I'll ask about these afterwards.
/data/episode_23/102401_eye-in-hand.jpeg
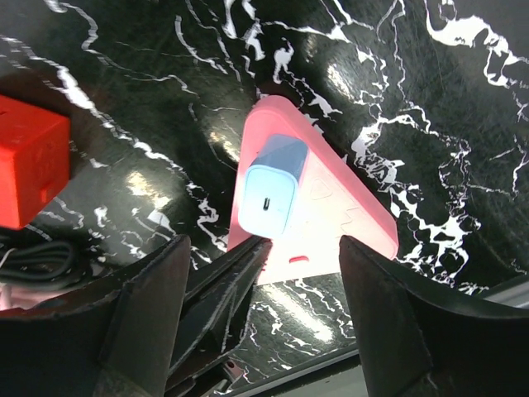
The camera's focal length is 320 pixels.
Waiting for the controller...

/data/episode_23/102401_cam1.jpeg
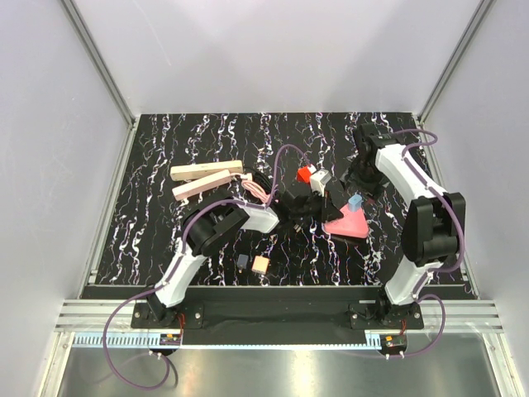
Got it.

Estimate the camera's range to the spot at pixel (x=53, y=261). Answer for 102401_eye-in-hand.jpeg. 11.0 in
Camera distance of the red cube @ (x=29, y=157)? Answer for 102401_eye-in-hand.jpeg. 7.4 in
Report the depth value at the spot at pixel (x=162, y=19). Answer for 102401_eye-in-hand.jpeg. 7.3 in
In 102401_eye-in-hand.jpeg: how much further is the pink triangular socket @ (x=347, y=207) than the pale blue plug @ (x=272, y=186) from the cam 1.8 in
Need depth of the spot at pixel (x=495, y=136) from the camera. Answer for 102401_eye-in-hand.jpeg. 8.6 in
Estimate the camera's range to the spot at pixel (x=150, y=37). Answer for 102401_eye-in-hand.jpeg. 7.5 in
